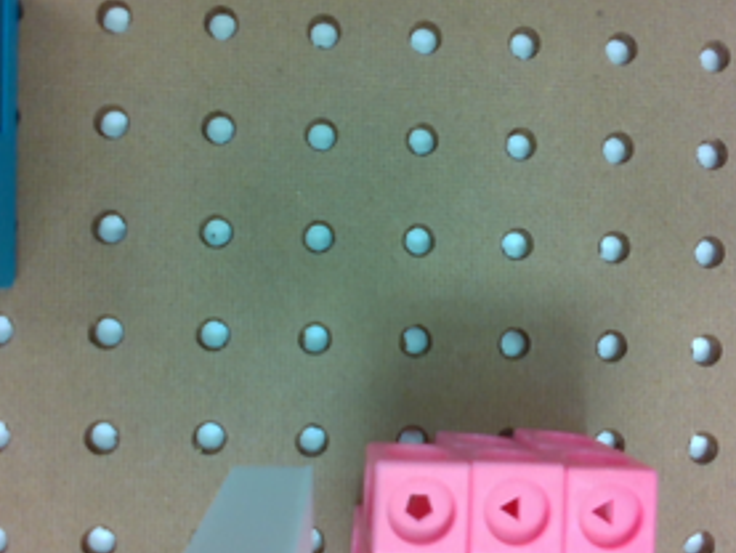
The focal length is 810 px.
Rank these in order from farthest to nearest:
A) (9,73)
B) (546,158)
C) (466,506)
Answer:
(546,158), (9,73), (466,506)

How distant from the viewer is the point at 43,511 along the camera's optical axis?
7.68 inches

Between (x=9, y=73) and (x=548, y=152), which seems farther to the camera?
(x=548, y=152)

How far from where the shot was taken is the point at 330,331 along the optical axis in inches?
7.99

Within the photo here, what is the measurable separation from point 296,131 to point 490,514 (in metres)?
0.101

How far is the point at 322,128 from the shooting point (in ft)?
0.672

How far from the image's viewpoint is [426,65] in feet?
0.675

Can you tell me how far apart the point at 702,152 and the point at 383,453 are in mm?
117

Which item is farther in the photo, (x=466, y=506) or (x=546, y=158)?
(x=546, y=158)

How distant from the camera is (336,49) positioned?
0.666ft

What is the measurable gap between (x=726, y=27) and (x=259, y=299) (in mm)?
140

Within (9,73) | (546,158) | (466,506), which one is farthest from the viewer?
(546,158)

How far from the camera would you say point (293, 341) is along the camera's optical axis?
20.2 cm

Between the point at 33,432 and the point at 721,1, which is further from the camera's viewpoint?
the point at 721,1

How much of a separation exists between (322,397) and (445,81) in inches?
3.35

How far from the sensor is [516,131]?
20.9 cm

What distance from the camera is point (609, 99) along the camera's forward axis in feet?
0.694

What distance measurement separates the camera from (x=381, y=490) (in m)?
0.165

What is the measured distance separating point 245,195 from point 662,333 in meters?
0.112

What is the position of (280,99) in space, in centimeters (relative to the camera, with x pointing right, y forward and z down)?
(-2.2, 20.2, -4.4)

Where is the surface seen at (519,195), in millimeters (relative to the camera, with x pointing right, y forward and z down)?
(39, 209, -21)

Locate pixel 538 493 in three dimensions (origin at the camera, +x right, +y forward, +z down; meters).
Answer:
(0.035, 0.169, 0.045)

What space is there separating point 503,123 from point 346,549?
0.114 metres
